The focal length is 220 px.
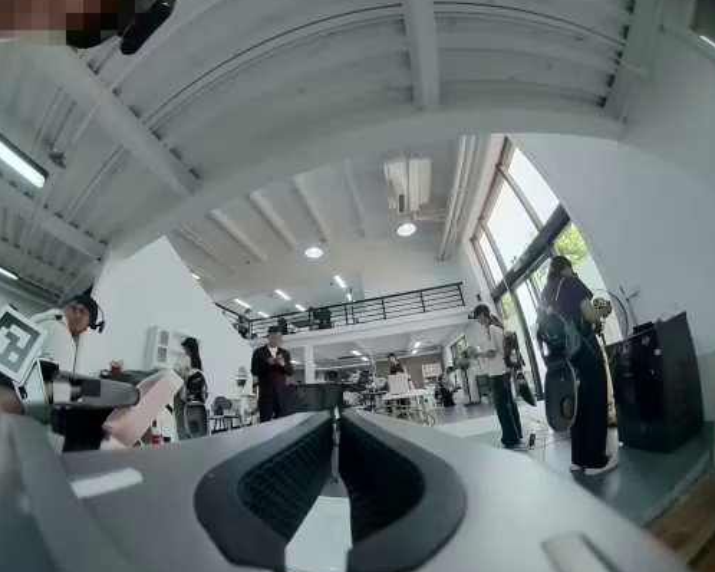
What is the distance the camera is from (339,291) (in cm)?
796.9

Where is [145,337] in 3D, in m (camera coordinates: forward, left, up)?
(2.437, 3.318, -0.750)

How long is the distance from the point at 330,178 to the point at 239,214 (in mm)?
2996

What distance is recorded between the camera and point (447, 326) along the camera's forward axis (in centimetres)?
661.6

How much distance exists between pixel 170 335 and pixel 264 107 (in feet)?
11.809

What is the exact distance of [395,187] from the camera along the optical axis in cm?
481.0

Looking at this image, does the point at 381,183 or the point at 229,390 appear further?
the point at 381,183

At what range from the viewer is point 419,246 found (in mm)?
7434

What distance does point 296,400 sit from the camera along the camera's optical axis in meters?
2.159

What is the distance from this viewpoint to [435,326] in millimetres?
6288

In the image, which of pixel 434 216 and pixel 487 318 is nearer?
pixel 487 318

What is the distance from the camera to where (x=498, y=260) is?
478.8 centimetres

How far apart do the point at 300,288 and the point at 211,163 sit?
268.14 inches

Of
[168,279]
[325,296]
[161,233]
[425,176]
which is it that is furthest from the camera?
[325,296]

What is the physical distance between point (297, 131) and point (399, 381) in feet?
9.614

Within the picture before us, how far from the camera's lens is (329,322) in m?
7.298

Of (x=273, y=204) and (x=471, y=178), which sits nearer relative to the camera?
(x=471, y=178)

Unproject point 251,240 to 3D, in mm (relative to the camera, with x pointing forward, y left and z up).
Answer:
(7061, 3680, 1646)

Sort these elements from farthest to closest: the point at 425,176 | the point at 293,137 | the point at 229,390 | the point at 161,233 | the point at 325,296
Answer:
the point at 325,296, the point at 425,176, the point at 229,390, the point at 161,233, the point at 293,137

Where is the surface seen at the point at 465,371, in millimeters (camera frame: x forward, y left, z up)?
(5347, -2976, -2257)

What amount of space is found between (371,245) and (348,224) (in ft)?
3.648

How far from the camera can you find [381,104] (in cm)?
129.6

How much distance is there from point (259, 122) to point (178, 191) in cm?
85.3
